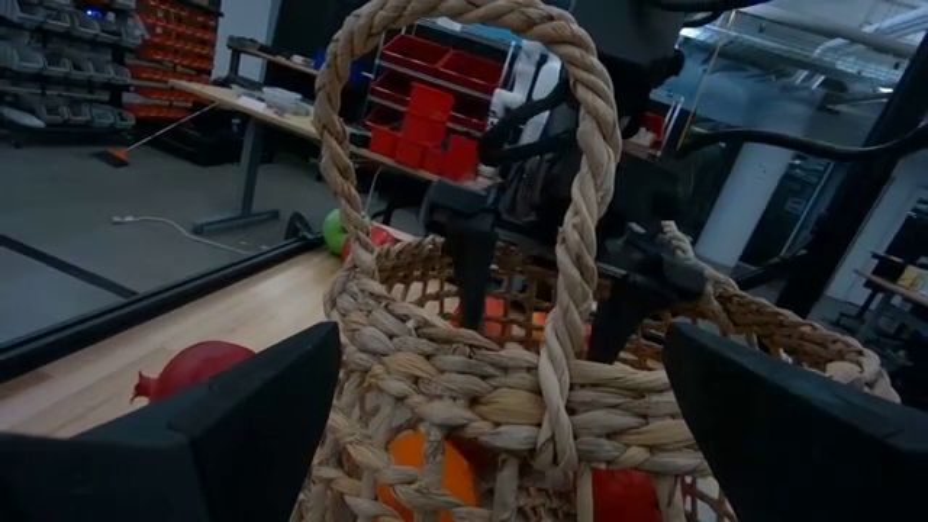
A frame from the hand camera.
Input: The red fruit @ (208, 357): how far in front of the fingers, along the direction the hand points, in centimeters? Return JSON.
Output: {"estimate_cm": 18.9}
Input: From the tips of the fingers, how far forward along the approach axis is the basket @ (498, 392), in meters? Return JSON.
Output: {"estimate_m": 0.022}
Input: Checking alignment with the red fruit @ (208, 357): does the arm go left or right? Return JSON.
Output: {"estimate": "left"}
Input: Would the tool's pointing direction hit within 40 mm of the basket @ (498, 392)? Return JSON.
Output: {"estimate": true}
